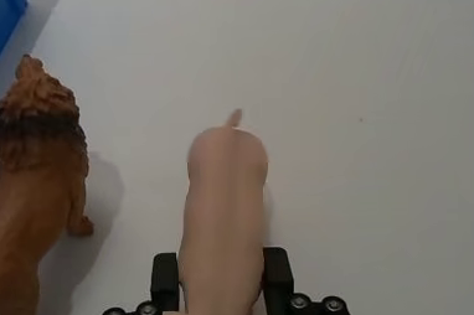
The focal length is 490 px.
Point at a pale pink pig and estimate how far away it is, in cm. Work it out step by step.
Position in the image: (221, 205)
Edges: (182, 238), (264, 240)
Size in pixels = √((264 − 182)² + (240 − 238)²) = 82 px
Physical size ≈ 2.8 cm
Distance = focal length × physical size ÷ size in pixels = 490 × 2.8 ÷ 82 = 16.7 cm
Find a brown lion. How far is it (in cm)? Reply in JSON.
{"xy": [36, 205], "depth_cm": 16.0}
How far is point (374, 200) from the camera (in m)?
0.214
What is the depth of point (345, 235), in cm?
20.6
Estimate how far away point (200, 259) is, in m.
0.158
